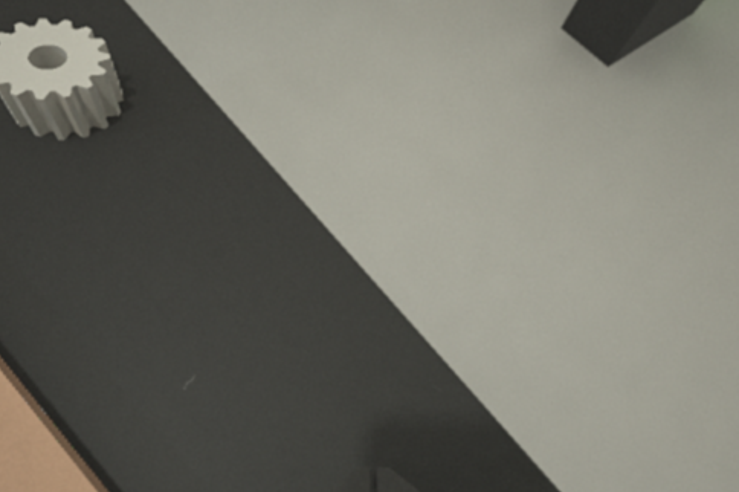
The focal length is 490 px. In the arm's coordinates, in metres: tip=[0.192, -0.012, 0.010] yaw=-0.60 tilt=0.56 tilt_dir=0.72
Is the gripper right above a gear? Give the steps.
Gear: at (60, 90)
Spot straight below the gripper: (359, 481)
Offset right in the picture ≈ -0.101 m
Offset up in the picture ≈ 0.112 m
Picture right, in the arm's axes = (cos(yaw), sin(yaw)) = (cos(-0.60), sin(-0.60)) = (0.825, -0.565)
Picture up, in the arm's axes = (-sin(yaw), cos(yaw)) = (0.565, 0.825)
Move = offset right × picture right + offset up × picture up = -0.101 × (0.825, -0.565) + 0.112 × (0.565, 0.825) = (-0.020, 0.149) m
Target = tip + move = (0.192, -0.012) + (-0.020, 0.149) = (0.172, 0.137) m
Distance to move = √((-0.020)² + 0.149²) = 0.150 m
Lined up (within 0.02 m)? 0.150 ≥ 0.02, so no
